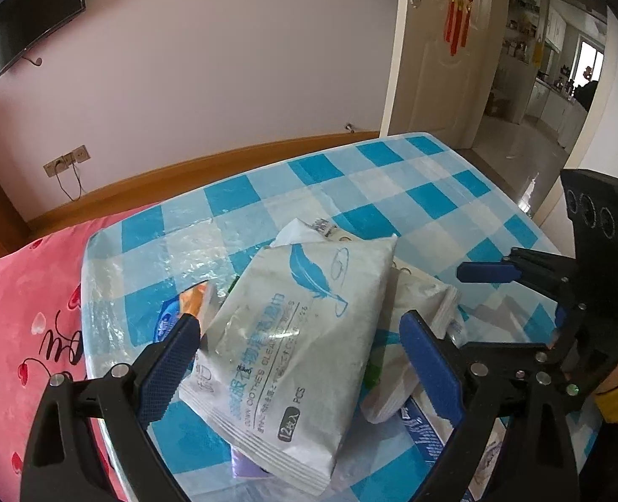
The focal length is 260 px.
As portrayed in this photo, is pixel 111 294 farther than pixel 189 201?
No

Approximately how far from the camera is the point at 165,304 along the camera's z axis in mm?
195

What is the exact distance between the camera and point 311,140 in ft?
4.626

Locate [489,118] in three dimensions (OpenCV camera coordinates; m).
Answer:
(2.308, -1.644, 2.372)

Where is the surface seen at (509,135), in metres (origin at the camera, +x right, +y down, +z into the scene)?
(2.364, -1.311, 2.123)

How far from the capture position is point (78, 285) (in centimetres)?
31.0

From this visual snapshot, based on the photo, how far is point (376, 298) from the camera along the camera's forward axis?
122 mm

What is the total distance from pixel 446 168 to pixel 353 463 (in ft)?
1.318

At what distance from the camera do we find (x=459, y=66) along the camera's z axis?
0.920m

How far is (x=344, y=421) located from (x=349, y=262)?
79 millimetres

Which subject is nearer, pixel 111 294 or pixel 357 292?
pixel 357 292

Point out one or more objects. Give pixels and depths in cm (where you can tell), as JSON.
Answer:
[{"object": "blue checked plastic sheet", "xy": [422, 196], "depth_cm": 30.5}, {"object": "grey wipes packet", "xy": [291, 339], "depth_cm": 10.8}, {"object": "pink bedcover", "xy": [21, 306]}]

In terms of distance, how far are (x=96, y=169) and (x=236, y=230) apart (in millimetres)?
1401

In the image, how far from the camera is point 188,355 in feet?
0.308

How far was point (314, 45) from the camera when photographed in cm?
97.3

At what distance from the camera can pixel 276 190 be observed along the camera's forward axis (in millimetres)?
294

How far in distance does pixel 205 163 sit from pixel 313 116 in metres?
0.653

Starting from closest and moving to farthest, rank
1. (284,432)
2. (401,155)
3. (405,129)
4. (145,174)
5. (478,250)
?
1. (284,432)
2. (478,250)
3. (401,155)
4. (405,129)
5. (145,174)
